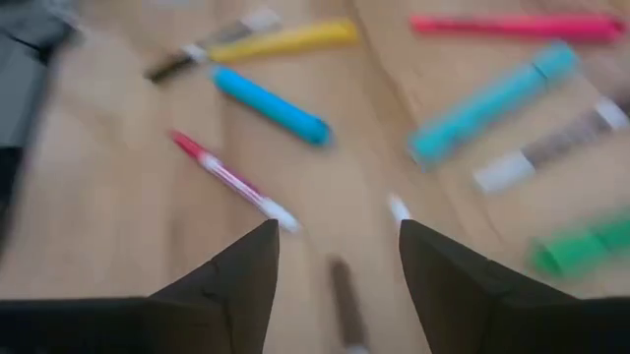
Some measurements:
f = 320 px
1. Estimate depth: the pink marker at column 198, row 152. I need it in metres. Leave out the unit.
0.237
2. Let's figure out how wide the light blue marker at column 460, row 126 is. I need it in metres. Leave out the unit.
0.019
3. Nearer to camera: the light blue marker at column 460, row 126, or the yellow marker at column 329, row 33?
light blue marker
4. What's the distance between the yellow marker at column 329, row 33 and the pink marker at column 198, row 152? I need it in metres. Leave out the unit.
0.146
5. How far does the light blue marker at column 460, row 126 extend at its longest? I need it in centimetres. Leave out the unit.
12.2
